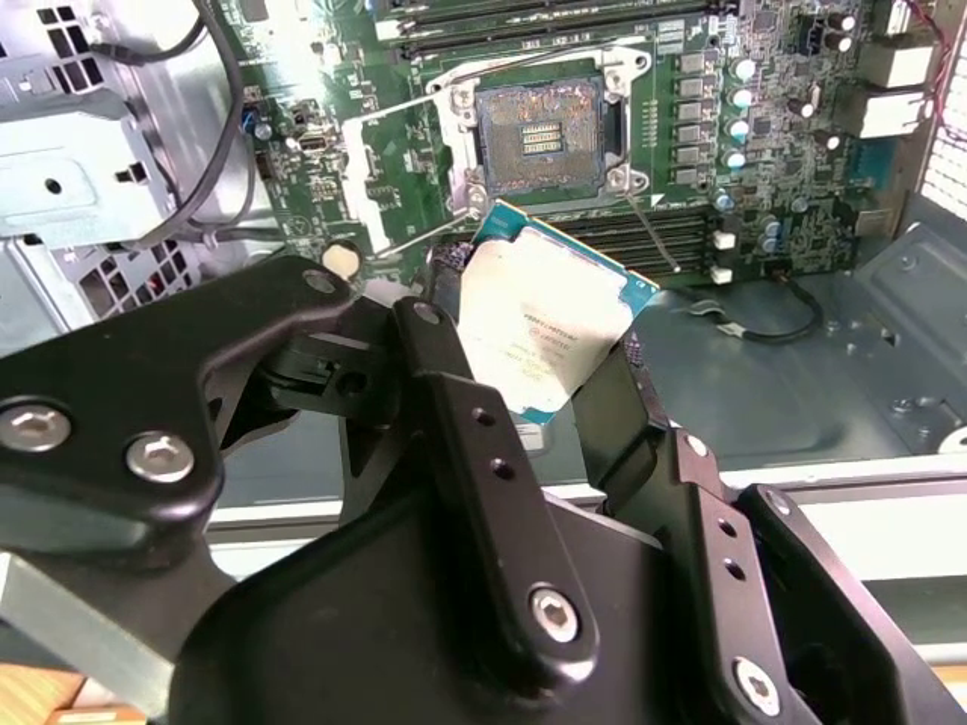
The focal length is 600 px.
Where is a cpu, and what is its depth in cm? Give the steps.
Location: (543, 323)
Opposite edges: (460, 280), (602, 358)
Size in the image = sqrt((602 - 460)^2 + (358 - 280)^2) = 162 px
Actual size: about 4.1 cm
Distance = focal length * actual size / size in the image = 600 * 4.1 / 162 = 15.2 cm
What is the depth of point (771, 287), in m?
0.325
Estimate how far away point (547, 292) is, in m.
0.141
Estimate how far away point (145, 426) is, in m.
0.068
